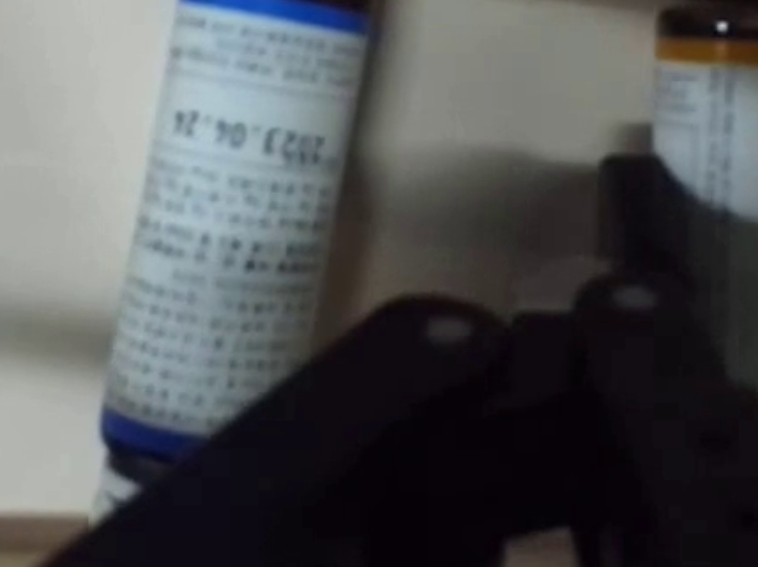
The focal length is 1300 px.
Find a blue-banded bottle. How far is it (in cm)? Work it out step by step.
Position in the image: (237, 184)
Opposite edges: (135, 221), (330, 258)
Apparent size = √((330 − 135)² + (258 − 221)²) = 198 px
True size ≈ 2.4 cm
Distance from the camera = focal length × true size ÷ apparent size = 1300 × 2.4 ÷ 198 = 15.8 cm
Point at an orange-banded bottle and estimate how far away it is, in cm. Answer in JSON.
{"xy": [748, 106], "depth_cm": 16.1}
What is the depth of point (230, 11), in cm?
15.2
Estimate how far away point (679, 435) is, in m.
0.098
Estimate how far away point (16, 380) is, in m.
0.170
